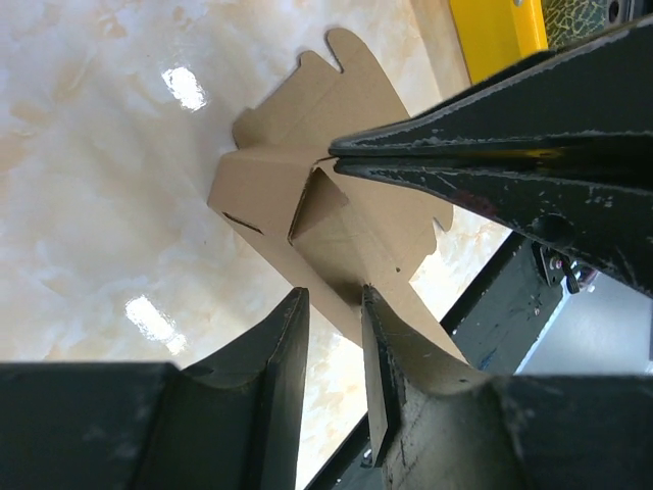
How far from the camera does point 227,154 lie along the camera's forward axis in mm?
191

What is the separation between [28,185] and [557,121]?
0.575ft

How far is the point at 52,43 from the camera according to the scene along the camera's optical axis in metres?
0.15

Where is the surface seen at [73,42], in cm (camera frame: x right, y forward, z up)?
(-9.8, 15.1, 7.8)

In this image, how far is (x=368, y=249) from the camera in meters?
0.15

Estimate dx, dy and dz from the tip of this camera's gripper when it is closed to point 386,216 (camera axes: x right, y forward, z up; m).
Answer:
(0.035, 0.115, 0.038)

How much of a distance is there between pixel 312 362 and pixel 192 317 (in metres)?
0.09

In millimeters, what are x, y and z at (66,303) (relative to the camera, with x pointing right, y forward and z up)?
(-110, 164, -24)

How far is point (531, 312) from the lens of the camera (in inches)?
15.96

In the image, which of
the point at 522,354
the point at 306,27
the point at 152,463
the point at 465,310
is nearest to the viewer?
the point at 152,463

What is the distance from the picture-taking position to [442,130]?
10.0cm

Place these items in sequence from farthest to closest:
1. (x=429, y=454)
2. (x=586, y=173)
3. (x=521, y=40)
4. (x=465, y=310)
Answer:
(x=465, y=310), (x=521, y=40), (x=586, y=173), (x=429, y=454)

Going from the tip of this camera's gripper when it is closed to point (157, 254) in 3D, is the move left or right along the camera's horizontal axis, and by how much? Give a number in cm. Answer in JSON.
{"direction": "left", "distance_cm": 8.1}

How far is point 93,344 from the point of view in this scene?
0.17 metres

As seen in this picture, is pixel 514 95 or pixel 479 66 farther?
pixel 479 66

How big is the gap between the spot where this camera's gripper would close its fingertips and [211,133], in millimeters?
100

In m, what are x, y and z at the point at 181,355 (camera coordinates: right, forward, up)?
(-0.075, 0.198, -0.055)

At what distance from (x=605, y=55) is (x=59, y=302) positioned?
19.4 centimetres

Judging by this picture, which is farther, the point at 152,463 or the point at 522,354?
the point at 522,354

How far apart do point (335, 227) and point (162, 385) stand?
10.3cm

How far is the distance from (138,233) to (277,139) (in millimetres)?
83

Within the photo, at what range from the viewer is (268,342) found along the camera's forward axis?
9.2 cm

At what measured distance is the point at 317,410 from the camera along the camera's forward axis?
0.26m

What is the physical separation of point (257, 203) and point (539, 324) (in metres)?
0.38

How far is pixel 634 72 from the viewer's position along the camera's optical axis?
0.07 metres

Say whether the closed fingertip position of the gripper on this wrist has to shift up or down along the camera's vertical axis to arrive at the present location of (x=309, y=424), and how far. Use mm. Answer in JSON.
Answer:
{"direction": "down", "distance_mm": 97}

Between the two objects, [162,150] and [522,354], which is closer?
[162,150]
